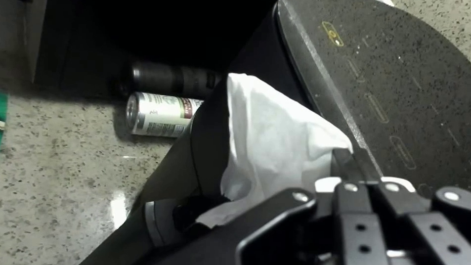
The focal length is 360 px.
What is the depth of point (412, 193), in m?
0.123
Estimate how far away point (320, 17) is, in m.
0.258
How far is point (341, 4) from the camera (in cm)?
28.8
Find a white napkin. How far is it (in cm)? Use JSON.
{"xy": [283, 138], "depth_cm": 16.9}
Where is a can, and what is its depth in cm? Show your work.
Location: (158, 113)
Edges: (160, 136), (165, 95)
Apparent span = √((165 − 160)² + (136 − 95)²) = 41 px
Actual span ≈ 5.2 cm
Distance = focal length × actual span / apparent span = 360 × 5.2 / 41 = 45.7 cm
